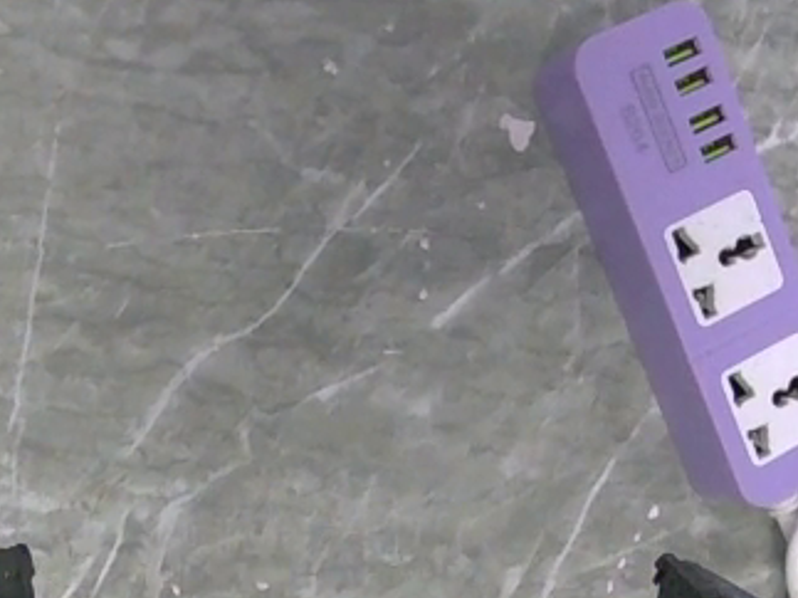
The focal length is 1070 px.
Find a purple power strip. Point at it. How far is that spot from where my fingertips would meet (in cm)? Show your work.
Where the fingertips would meet: pixel (341, 574), depth: about 14.9 cm
Purple power strip: pixel (638, 95), depth: about 32.3 cm
Ahead = object depth - fingertip depth = 32.3 - 14.9 = 17.4 cm
Right of the fingertips: about 8.3 cm
Down from the fingertips: about -12.5 cm
Distance = sqrt(ahead^2 + right^2 + down^2) = sqrt(17.4^2 + 8.3^2 + (-12.5)^2) = 23.0 cm
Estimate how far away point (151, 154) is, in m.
0.316
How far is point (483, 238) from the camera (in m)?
0.345
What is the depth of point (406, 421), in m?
0.343
